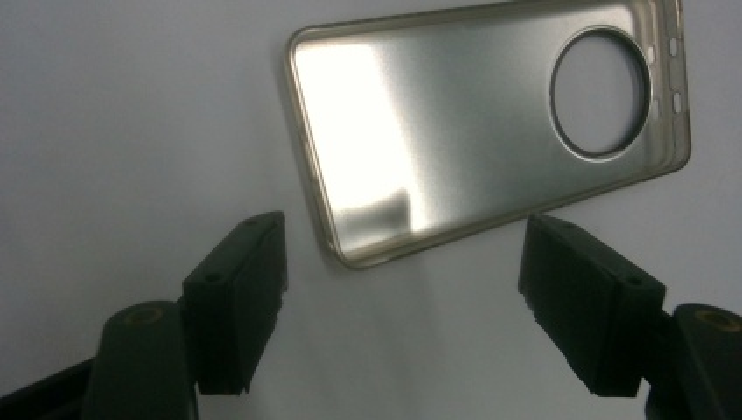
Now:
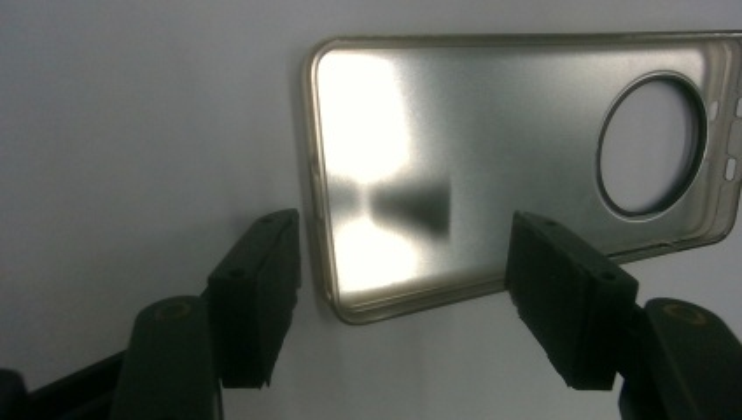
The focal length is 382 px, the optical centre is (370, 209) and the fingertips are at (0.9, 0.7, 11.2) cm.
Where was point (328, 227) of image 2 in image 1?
[322, 186]
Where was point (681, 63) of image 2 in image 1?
[611, 17]
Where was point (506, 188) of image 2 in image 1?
[474, 141]
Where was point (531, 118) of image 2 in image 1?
[486, 79]
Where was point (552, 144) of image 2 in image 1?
[508, 99]
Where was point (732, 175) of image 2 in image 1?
[680, 108]
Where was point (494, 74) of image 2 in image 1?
[448, 45]
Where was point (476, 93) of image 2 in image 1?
[435, 63]
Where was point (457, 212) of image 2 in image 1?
[435, 167]
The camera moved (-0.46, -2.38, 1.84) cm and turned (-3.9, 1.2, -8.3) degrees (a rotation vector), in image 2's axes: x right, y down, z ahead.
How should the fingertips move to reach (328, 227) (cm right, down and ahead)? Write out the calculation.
In image 1: (322, 186)
Lens distortion: small
With the camera's turn undone = (322, 186) rotated by (3.9, -1.2, 8.3) degrees = (319, 152)
Disparity in y = 152 - 227 = -75 px
Pixels from centre = 152 - 209 = -57 px
Depth = (focal length · move down - pixels from centre · move ahead) / disparity = (382 · (-2.38) - (-57) · 1.84) / (-75) = (-909.16 - (-104.88)) / (-75) = -804.28 / (-75) = 10.7 cm
Right of the camera = (x - centre x) · depth / focal length = (328 - 370) · 10.7 / 382 = -1.2 cm
Down from the camera = (y - centre y) · depth / focal length = (227 - 209) · 10.7 / 382 = 0.5 cm
Offset = (right, down, depth) - fingertips = (-1.2, 0.5, 10.7) - (0.9, 0.7, 11.2) = (-2.1, -0.2, -0.5) cm
Is that point where the fingertips would close? maybe
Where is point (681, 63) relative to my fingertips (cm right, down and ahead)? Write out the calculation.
In image 1: (611, 17)
Lens distortion: small
With the camera's turn undone = (611, 17) rotated by (3.9, -1.2, 8.3) degrees = (635, 24)
Disparity in x = 635 - 681 = -46 px
Pixels from centre = 635 - 370 = 265 px
Depth = (focal length · move right - pixels from centre · move ahead) / disparity = (382 · (-0.46) - 265 · 1.84) / (-46) = (-175.72 - 487.6) / (-46) = -663.32 / (-46) = 14.4 cm
Right of the camera ≈ 11.9 cm
Down from the camera ≈ -5.6 cm
Offset = (right, down, depth) - fingertips = (11.9, -5.6, 14.4) - (0.9, 0.7, 11.2) = (11.0, -6.3, 3.2) cm
Is that point where the fingertips would close? no
